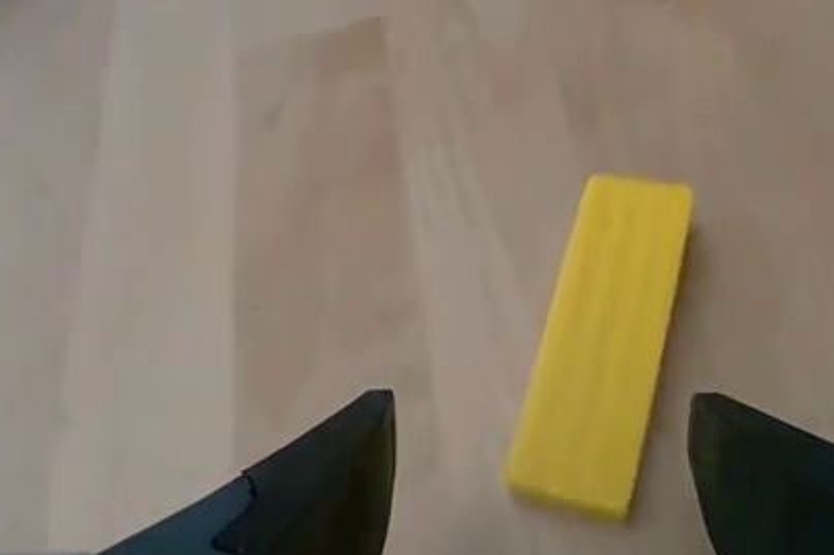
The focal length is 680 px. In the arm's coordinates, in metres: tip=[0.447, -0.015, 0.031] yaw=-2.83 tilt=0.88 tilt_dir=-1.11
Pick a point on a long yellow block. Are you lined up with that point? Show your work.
Long yellow block: at (606, 339)
Spot straight below the gripper: (558, 466)
Offset right in the image ~ 0.010 m
Offset up in the image ~ 0.025 m
Image right, in the arm's axes = (cos(yaw), sin(yaw)) = (cos(-2.83), sin(-2.83)) = (-0.952, -0.307)
Image up, in the arm's axes = (-sin(yaw), cos(yaw)) = (0.307, -0.952)
Move = offset right * image right + offset up * image up = 0.010 * (-0.952, -0.307) + 0.025 * (0.307, -0.952) = (-0.002, -0.027) m
Goal = tip + move = (0.447, -0.015) + (-0.002, -0.027) = (0.445, -0.042) m
Distance to move = sqrt((-0.002)**2 + (-0.027)**2) = 0.027 m
Lined up (within 0.02 m)? 0.027 >= 0.02, so no
